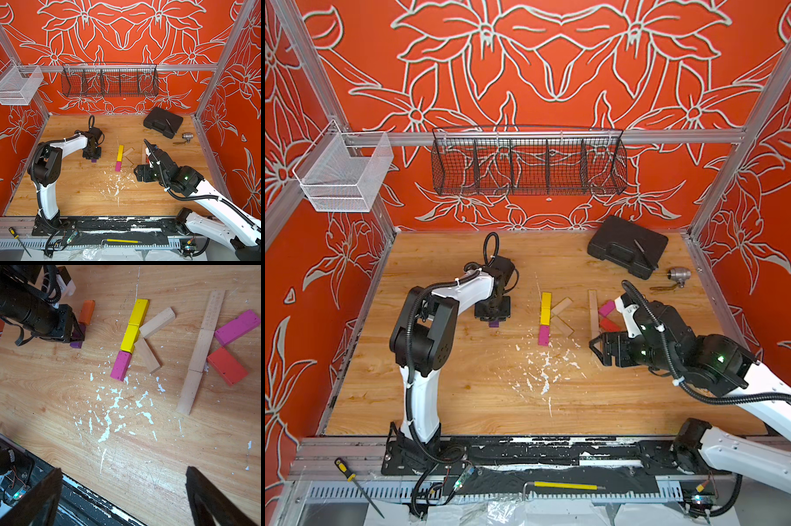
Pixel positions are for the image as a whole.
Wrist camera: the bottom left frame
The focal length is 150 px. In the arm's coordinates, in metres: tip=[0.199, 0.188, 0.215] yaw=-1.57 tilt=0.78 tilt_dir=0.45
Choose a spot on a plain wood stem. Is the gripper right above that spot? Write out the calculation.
Plain wood stem: at (201, 351)
Where the gripper would land: (168, 445)
Offset right in the image ≈ 0.069 m
Offset up in the image ≈ 0.158 m
Image right, in the arm's axes = (cos(yaw), sin(yaw)) = (cos(-1.57), sin(-1.57)) = (0.001, -1.000)
Image up, in the arm's axes = (-sin(yaw), cos(yaw)) = (1.000, 0.001)
Move = offset right * image right + offset up * image up = 0.069 * (0.001, -1.000) + 0.158 * (1.000, 0.001) = (0.158, -0.069) m
Goal = tip + move = (0.199, 0.188) + (0.158, -0.069) = (0.357, 0.119) m
Distance to move = sqrt(0.158^2 + (-0.069)^2) = 0.172 m
Lined up (within 0.02 m)? 0.172 >= 0.02, so no
